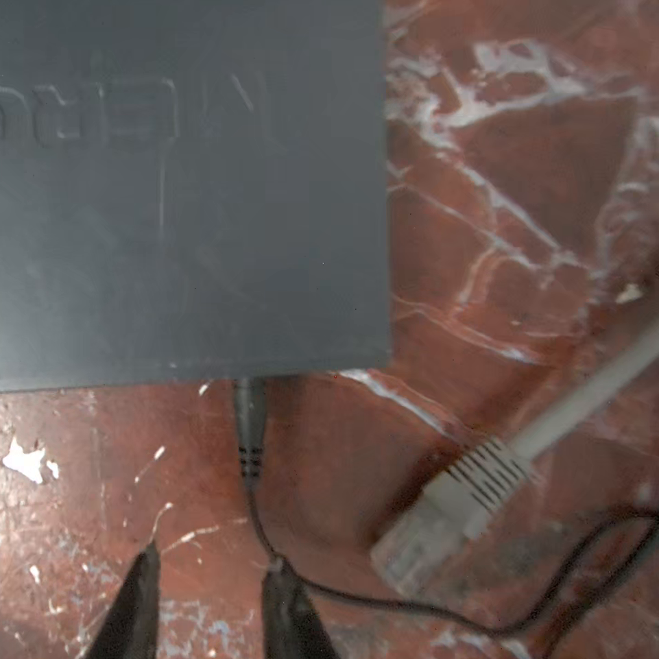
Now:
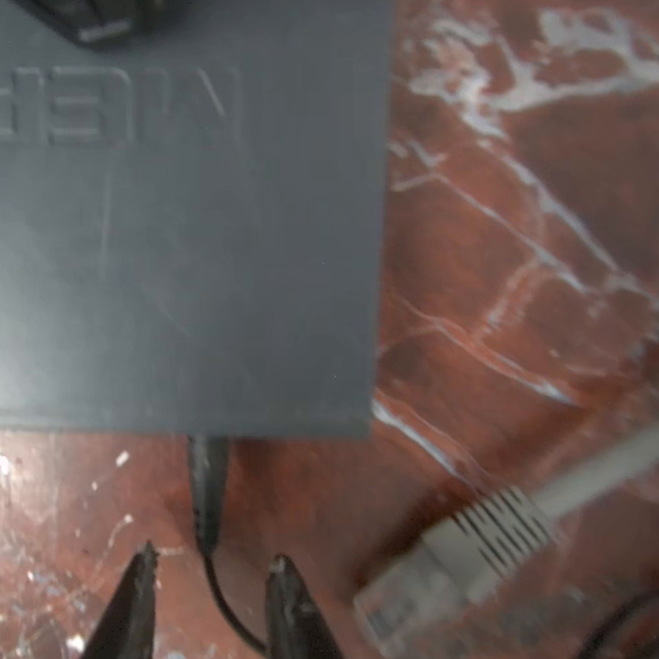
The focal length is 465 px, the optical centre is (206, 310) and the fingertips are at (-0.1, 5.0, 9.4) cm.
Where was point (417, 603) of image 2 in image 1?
[424, 546]
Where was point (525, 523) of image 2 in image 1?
[506, 466]
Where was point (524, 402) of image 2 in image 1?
[495, 366]
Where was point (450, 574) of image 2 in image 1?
[449, 517]
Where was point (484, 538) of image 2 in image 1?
[474, 483]
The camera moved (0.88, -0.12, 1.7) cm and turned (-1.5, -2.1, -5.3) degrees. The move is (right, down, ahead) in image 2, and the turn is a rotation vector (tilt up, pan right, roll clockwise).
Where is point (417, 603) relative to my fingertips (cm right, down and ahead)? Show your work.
Match in image 1: (424, 546)
Lens distortion: small
Without the rotation = (424, 546) rotated by (1.5, 2.1, 5.3) degrees = (420, 555)
Shift in y = 555 - 603 = -48 px
Pixels from centre = 555 - 310 = 245 px
Depth = (focal length · move down - pixels from centre · move ahead) / shift = (465 · (-0.12) - 245 · 1.7) / (-48) = (-55.8 - 416.5) / (-48) = -472.3 / (-48) = 9.8 cm
Right of the camera ≈ 4.5 cm
Down from the camera ≈ 5.8 cm
Offset = (right, down, depth) - fingertips = (4.5, 5.8, 9.8) - (-0.1, 5.0, 9.4) = (4.6, 0.8, 0.4) cm
Is that point where the fingertips would close? maybe
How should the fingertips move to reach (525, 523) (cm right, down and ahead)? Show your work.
Match in image 1: (506, 466)
Lens distortion: small
Without the rotation = (506, 466) rotated by (1.5, 2.1, 5.3) degrees = (512, 484)
Shift in y = 484 - 523 = -39 px
Pixels from centre = 484 - 310 = 174 px
Depth = (focal length · move down - pixels from centre · move ahead) / shift = (465 · (-0.12) - 174 · 1.7) / (-39) = (-55.8 - 295.8) / (-39) = -351.6 / (-39) = 9.0 cm
Right of the camera ≈ 6.2 cm
Down from the camera ≈ 3.9 cm
Offset = (right, down, depth) - fingertips = (6.2, 3.9, 9.0) - (-0.1, 5.0, 9.4) = (6.3, -1.1, -0.4) cm
Is that point where the fingertips would close? no
